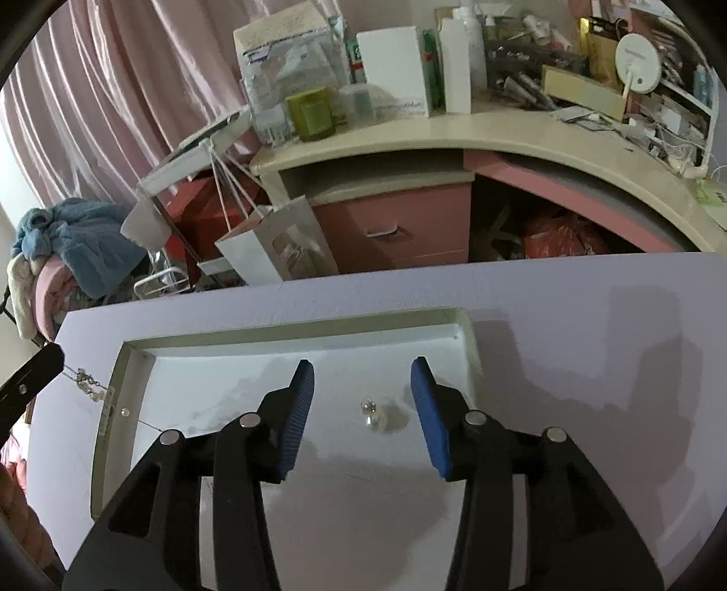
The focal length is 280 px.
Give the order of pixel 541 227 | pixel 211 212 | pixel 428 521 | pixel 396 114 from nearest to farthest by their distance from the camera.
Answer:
1. pixel 428 521
2. pixel 396 114
3. pixel 211 212
4. pixel 541 227

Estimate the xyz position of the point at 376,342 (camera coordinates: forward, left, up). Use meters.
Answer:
(0.170, -0.008, -0.029)

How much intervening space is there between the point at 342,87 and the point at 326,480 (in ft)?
1.851

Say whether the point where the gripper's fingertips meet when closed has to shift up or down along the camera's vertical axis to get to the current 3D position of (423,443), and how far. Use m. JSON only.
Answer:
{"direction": "down", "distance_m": 0.041}

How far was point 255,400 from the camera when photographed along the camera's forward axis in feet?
0.545

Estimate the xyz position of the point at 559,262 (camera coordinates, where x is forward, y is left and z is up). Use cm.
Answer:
(18.0, -15.4, 2.6)

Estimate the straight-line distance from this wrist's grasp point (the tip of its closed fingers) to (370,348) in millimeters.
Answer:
43

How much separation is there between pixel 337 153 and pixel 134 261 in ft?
2.971

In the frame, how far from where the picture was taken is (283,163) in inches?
16.89

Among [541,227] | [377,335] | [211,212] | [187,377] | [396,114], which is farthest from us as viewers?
[541,227]

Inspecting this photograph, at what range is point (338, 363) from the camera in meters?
0.171

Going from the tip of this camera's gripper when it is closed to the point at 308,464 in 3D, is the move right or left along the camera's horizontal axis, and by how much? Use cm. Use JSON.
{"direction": "left", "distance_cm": 3.2}

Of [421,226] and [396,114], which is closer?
[396,114]

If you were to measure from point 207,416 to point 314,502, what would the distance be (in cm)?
9.9

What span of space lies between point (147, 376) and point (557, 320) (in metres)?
0.340

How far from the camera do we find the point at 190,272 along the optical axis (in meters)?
0.623

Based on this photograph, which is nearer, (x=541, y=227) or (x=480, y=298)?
(x=480, y=298)

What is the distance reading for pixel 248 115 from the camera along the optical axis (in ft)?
1.408

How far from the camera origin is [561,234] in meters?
0.600

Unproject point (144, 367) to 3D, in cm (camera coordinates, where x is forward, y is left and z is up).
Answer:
(20.3, 21.1, -6.9)

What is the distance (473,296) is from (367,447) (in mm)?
118

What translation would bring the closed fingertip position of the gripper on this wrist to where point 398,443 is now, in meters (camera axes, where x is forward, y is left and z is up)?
(0.005, -0.018, -0.042)

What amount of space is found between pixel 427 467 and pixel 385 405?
0.043 meters

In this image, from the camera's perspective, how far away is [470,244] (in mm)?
757

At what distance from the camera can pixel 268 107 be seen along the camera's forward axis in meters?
0.399

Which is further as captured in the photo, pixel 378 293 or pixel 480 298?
pixel 378 293

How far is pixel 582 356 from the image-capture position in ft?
0.439
